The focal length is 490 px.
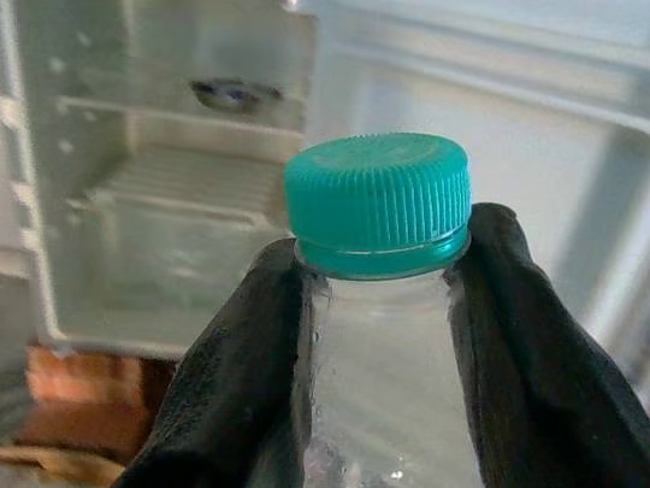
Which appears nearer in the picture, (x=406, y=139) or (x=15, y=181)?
(x=406, y=139)

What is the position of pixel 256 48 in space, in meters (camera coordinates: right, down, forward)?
(-0.126, -0.364, 0.907)

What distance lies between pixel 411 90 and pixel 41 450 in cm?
86.3

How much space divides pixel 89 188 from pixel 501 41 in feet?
2.256

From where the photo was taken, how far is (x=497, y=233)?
0.264 feet

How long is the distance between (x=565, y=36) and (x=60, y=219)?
763 millimetres

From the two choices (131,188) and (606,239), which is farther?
(131,188)

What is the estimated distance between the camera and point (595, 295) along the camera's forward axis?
1.541 ft

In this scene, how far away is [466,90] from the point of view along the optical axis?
18.35 inches

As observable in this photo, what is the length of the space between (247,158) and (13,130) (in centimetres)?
41.4

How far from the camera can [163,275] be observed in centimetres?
91.5

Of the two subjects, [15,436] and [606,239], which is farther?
[15,436]

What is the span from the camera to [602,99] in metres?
0.409

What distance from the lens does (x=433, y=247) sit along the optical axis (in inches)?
2.81

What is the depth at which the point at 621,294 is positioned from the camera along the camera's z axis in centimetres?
42.9

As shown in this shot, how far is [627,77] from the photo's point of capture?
39.3 cm

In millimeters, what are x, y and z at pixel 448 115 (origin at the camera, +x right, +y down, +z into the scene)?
(125, -131, 487)

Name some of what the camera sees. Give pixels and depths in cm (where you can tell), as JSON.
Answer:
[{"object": "teal cap", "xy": [378, 205], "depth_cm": 6.8}, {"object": "clear bottle", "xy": [386, 400]}]
